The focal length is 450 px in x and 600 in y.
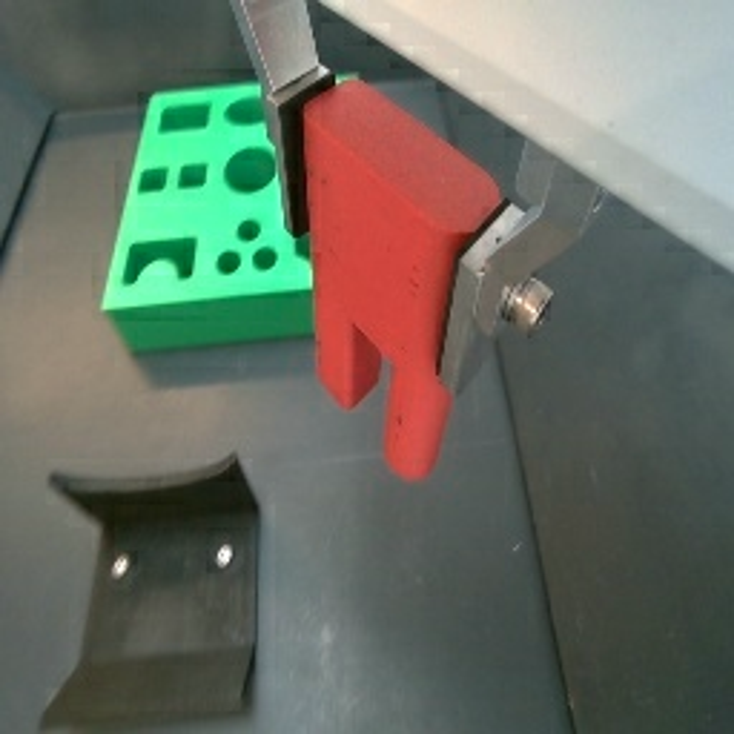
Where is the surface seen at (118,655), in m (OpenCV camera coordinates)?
(-0.163, 0.147, 0.301)

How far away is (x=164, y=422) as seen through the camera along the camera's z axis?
1.252 ft

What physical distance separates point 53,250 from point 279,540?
350 millimetres

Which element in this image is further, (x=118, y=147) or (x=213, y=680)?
(x=118, y=147)

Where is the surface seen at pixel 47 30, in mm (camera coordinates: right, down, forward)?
(-364, -296, 519)

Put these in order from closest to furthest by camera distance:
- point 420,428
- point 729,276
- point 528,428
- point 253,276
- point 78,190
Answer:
point 420,428, point 729,276, point 528,428, point 253,276, point 78,190

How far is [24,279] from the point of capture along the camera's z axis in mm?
453

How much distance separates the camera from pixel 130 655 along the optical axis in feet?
0.986

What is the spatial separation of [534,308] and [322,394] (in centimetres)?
29.5

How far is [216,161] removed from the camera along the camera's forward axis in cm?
44.3

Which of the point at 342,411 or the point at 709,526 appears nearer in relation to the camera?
the point at 709,526

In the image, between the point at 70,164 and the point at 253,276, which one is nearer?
the point at 253,276

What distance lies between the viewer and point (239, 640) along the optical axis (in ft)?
0.995

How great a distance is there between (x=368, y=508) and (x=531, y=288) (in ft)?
0.858

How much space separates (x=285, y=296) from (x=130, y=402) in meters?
0.155

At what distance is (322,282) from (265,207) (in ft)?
0.912

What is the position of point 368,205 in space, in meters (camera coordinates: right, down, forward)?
(0.003, -0.034, 0.123)

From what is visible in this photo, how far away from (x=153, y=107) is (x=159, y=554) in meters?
0.361

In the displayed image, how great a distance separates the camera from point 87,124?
0.556 meters

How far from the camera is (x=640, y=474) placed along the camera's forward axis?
28.1 cm

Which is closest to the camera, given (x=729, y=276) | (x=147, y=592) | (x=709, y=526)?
(x=709, y=526)

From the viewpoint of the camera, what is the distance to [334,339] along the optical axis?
0.570 ft

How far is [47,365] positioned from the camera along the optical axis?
1.340ft
